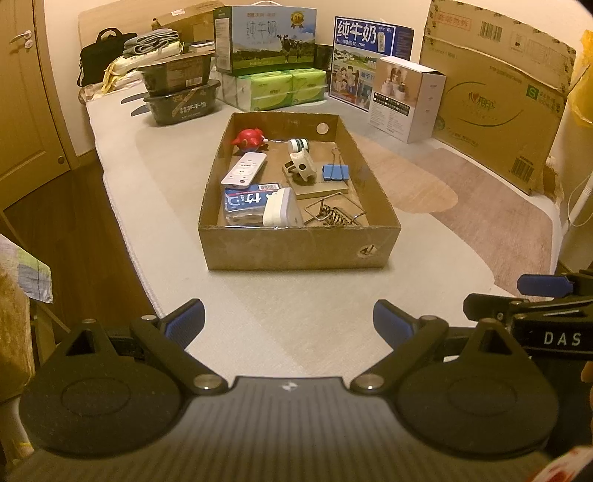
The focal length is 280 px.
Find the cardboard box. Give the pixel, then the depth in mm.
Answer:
(300,248), 287 mm

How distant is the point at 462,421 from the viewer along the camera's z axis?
40 millimetres

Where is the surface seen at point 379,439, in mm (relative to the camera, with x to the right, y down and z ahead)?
(18, 40, 41)

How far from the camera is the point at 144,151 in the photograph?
517 millimetres

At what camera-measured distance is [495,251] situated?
34.7cm

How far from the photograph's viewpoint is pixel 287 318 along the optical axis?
27.0 cm

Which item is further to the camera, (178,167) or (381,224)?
(178,167)

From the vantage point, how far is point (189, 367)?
64 mm

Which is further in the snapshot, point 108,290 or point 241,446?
point 108,290

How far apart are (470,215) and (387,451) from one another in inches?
18.83

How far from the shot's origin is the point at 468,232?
37.5 centimetres

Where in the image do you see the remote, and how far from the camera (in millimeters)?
(245, 169), 392 millimeters

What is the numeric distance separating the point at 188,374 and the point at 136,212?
38.8 cm

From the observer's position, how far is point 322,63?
0.772 metres

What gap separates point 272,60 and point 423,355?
0.779 m

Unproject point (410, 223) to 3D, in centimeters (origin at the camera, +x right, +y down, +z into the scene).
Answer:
(17.8, -1.8, 38.2)

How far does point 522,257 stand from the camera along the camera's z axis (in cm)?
33.8

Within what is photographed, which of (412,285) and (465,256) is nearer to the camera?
(412,285)

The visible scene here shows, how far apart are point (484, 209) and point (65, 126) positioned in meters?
1.976
